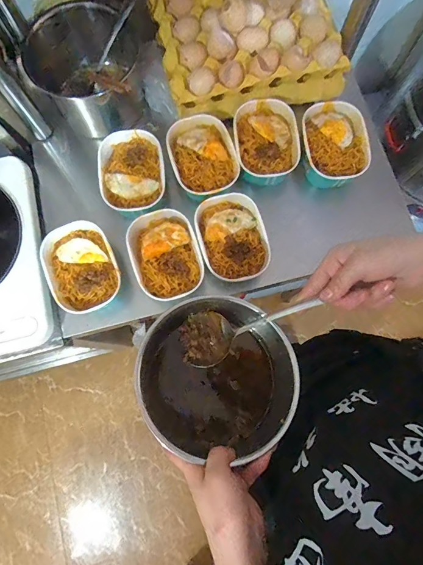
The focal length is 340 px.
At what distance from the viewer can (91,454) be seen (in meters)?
1.160

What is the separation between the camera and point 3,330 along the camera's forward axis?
1.636 ft

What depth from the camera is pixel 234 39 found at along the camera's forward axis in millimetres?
522

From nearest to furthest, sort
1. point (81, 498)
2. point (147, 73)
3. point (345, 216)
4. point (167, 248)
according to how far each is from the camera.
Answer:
point (167, 248)
point (147, 73)
point (345, 216)
point (81, 498)

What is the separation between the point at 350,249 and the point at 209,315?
0.178 meters

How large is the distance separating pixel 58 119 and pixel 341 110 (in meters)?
0.476

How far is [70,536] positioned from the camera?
1.111 meters

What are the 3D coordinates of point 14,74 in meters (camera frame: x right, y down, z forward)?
(-0.282, -0.298, 0.490)

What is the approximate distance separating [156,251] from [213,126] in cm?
22.7

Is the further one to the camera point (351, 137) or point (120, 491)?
point (120, 491)

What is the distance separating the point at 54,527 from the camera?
1.108m

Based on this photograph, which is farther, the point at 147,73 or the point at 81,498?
the point at 81,498

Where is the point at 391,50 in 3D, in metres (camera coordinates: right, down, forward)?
(0.493, -0.635, 0.936)

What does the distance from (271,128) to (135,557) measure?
127.5 centimetres

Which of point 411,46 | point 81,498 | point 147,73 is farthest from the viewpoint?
point 81,498

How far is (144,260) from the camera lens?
0.514m

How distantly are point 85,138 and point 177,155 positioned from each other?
198 millimetres

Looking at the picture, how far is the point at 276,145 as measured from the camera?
1.819 ft

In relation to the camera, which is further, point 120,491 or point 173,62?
point 120,491

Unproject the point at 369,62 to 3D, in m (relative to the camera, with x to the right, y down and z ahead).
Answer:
(0.459, -0.640, 0.996)

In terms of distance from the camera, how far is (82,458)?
115.6cm

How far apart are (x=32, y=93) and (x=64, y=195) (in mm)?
207

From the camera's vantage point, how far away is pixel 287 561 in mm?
250
